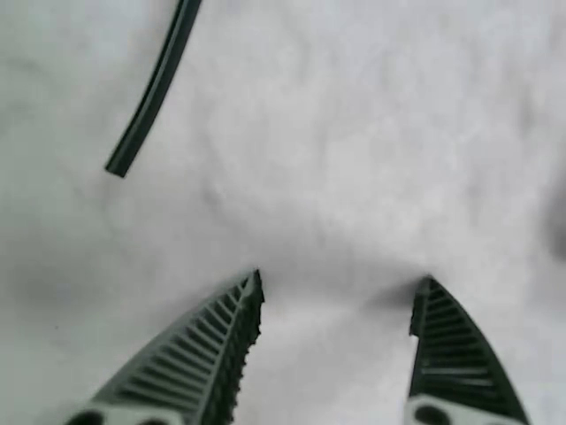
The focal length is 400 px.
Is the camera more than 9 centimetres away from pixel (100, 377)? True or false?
true
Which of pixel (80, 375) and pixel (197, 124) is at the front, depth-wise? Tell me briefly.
Pixel (197, 124) is nearer.
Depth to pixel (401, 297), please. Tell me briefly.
Roughly 12.7 centimetres from the viewpoint.
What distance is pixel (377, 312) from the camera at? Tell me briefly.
Approximately 12.8 centimetres.
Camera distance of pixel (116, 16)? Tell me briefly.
Depth: 10.8 centimetres.
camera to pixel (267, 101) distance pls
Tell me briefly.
I'd say 11.2 centimetres.
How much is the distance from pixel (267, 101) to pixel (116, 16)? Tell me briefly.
I get 4.6 centimetres.
